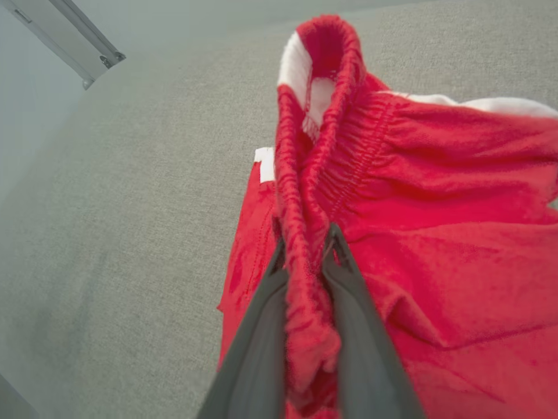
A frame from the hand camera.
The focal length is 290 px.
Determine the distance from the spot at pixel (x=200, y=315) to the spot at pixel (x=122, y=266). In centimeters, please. ~9.9 centimeters
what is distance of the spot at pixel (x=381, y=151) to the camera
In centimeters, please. ~13.6 centimeters
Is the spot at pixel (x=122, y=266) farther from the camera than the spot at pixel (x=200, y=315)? yes
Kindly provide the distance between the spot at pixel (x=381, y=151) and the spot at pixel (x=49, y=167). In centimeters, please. ~44.9 centimeters
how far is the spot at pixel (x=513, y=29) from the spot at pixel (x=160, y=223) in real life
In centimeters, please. ~33.1 centimeters
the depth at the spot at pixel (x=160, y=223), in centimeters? ~25.5 centimeters
